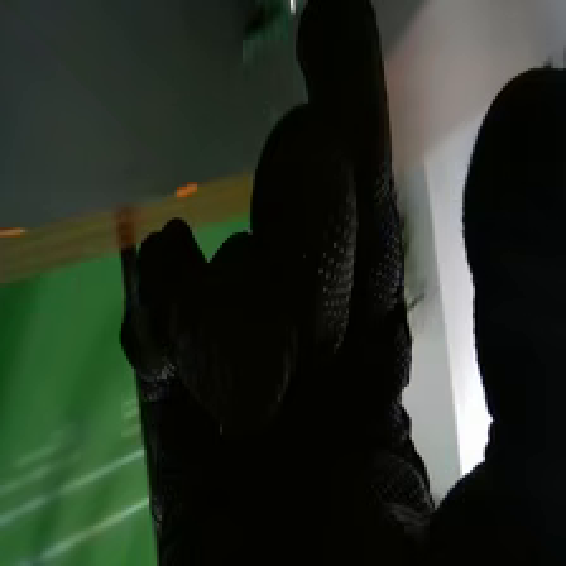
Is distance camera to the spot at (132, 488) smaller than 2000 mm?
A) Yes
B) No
A)

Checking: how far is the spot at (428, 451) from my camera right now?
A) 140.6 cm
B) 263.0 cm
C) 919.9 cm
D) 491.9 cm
B)

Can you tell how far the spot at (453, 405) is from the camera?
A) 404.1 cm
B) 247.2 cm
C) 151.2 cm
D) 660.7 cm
B)

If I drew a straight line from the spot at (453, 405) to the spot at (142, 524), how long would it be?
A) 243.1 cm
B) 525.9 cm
A)

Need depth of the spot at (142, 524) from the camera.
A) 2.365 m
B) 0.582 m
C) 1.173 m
C)

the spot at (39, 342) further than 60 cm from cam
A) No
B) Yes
B)

